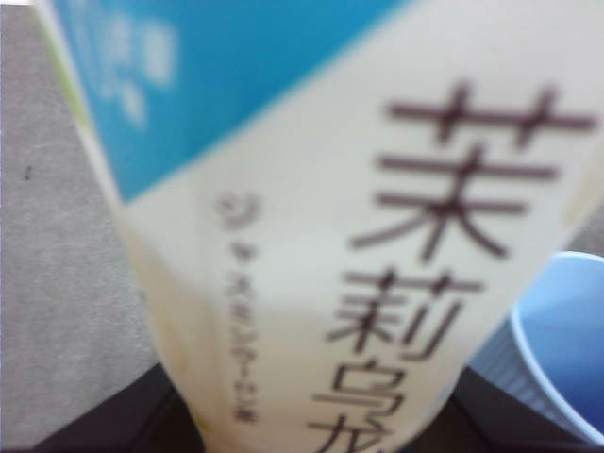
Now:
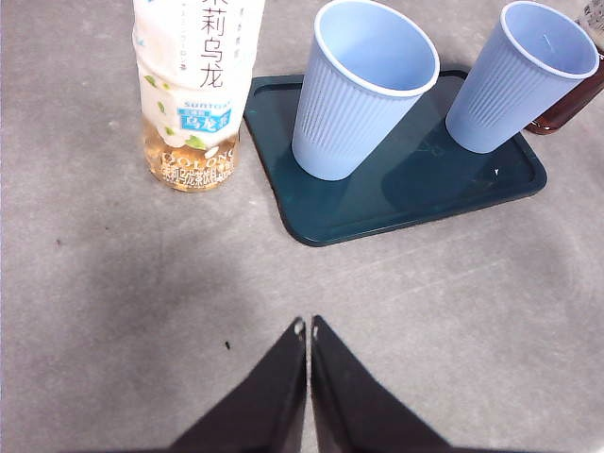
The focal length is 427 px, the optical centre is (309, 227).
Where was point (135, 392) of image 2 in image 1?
out of view
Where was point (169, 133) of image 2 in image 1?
out of view
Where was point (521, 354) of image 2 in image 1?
out of view
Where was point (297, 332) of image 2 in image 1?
on the gripper
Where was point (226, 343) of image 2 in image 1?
out of view
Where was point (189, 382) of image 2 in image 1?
out of view
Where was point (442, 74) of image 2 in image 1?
out of view
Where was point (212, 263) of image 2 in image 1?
out of view
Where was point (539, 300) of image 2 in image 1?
out of view
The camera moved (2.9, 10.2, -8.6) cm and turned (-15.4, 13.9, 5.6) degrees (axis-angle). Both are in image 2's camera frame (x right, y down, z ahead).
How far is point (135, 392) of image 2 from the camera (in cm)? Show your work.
In image 1: out of view, so can't triangulate
Depth by eye ≈ 24.0 cm
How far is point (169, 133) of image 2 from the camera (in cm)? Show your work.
In image 1: out of view, so can't triangulate
Depth by eye ≈ 24.7 cm
